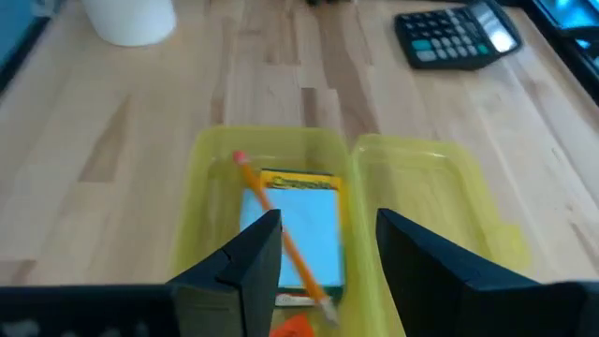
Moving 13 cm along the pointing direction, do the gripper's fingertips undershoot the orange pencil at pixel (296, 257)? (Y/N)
N
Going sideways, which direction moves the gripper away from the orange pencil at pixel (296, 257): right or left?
right
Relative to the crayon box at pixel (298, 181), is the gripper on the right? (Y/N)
Y
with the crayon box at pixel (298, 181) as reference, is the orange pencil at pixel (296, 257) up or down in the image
down
